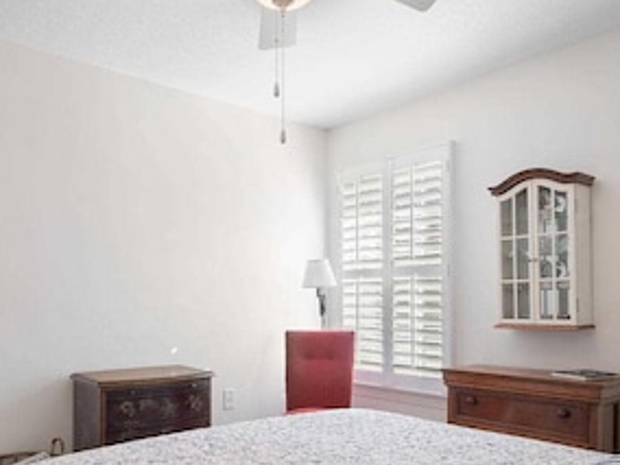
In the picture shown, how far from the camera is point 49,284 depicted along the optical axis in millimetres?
3178

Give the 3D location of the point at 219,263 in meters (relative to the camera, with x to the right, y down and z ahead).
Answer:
(-0.61, 0.22, 3.95)

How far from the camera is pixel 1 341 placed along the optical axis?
9.74ft

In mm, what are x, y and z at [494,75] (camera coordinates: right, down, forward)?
(1084, -905, 3732)

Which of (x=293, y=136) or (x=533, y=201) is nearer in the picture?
(x=533, y=201)

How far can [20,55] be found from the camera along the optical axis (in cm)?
320

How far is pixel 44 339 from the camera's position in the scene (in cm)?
313

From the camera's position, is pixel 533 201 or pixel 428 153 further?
pixel 428 153

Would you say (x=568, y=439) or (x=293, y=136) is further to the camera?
(x=293, y=136)

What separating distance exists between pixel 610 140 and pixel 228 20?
2018mm

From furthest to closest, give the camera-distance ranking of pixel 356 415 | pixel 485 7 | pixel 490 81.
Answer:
pixel 490 81 > pixel 485 7 > pixel 356 415

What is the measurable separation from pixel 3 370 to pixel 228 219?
170 centimetres

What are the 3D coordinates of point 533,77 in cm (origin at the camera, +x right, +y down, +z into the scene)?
(125, -84, 354)

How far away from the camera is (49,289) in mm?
3175

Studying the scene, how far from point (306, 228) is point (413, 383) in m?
1.41

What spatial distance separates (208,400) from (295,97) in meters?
2.06

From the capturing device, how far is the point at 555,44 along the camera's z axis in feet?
11.1

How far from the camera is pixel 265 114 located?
14.2 feet

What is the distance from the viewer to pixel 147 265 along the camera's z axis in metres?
3.59

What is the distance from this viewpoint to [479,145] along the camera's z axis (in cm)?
377

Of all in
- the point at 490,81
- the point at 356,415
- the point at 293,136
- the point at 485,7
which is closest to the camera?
the point at 356,415

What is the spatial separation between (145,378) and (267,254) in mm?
1459

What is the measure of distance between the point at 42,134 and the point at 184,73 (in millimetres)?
888
